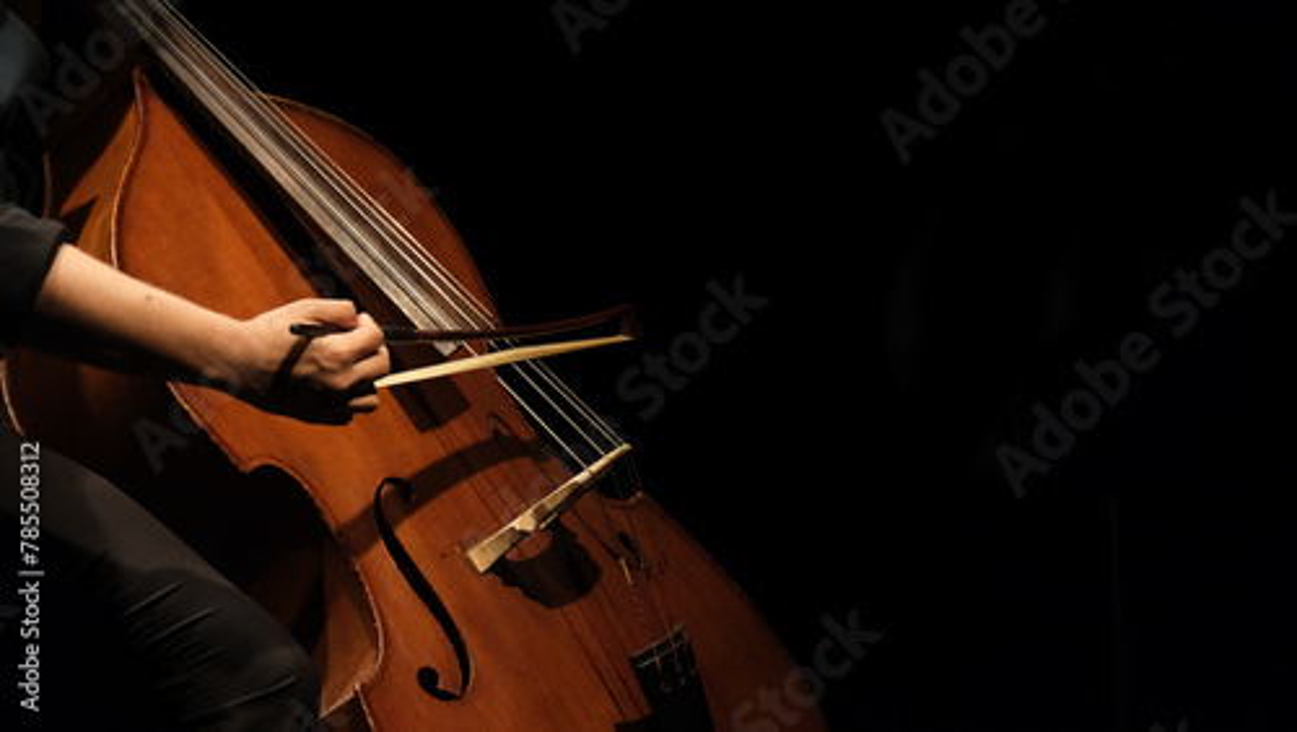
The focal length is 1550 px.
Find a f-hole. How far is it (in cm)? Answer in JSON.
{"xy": [421, 593], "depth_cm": 119.3}
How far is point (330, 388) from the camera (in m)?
1.10
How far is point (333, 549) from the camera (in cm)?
119.6
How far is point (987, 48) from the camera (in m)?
1.77
